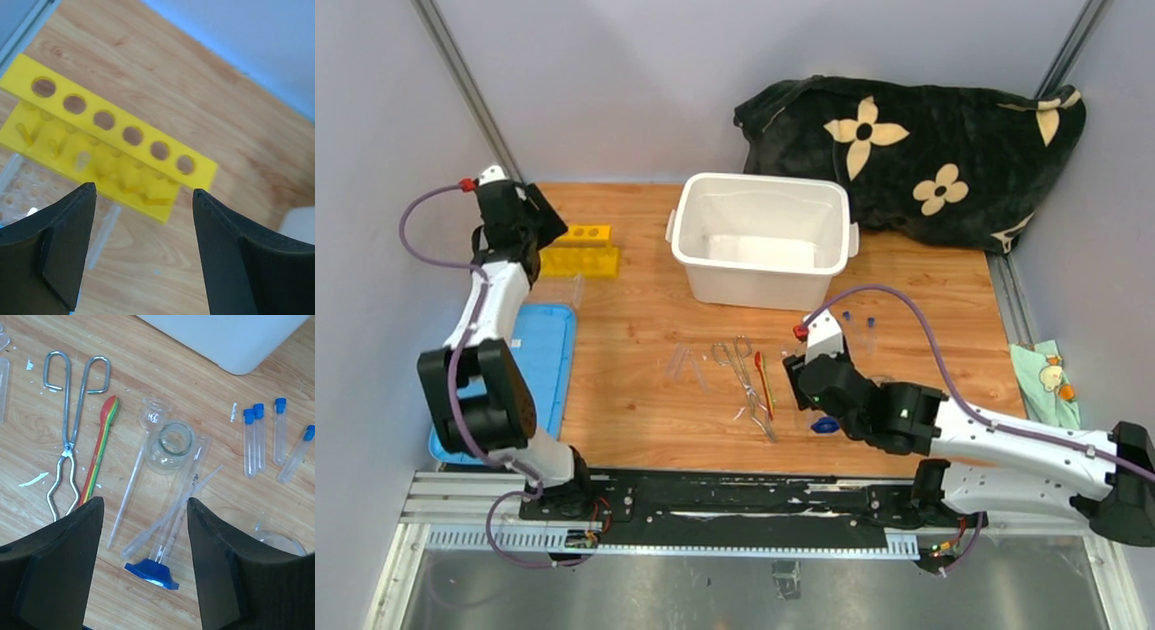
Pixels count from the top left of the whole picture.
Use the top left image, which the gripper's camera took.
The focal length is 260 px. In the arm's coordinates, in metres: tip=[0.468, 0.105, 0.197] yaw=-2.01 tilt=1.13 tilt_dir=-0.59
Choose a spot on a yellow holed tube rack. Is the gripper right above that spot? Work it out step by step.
Yellow holed tube rack: at (104, 121)
Going straight down, the gripper lands at: (101, 206)
Error right in the picture ≈ -0.013 m
Error up in the picture ≈ 0.079 m
Picture right, in the arm's axes = (cos(yaw), sin(yaw)) = (cos(-2.01), sin(-2.01)) = (-0.425, -0.905)
Picture up, in the arm's axes = (-sin(yaw), cos(yaw)) = (0.905, -0.425)
Move = error right × picture right + error up × picture up = -0.013 × (-0.425, -0.905) + 0.079 × (0.905, -0.425) = (0.077, -0.022) m
Target = tip + move = (0.468, 0.105) + (0.077, -0.022) = (0.545, 0.083) m
Length of the move = √(0.077² + (-0.022)²) = 0.080 m
Lined up (within 0.02 m)? 0.080 ≥ 0.02, so no
